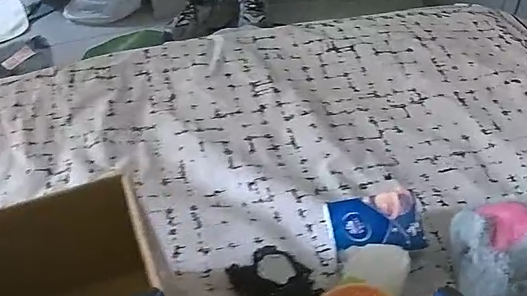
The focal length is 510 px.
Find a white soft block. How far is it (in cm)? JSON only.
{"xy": [378, 268], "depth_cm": 35.1}
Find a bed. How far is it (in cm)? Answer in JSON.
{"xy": [375, 100], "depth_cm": 54.4}
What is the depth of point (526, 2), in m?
1.290
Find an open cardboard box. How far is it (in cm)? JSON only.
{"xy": [31, 257], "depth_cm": 30.7}
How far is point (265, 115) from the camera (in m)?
0.512
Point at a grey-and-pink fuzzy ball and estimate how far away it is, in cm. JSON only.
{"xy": [497, 253], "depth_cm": 32.6}
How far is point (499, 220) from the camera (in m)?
0.346
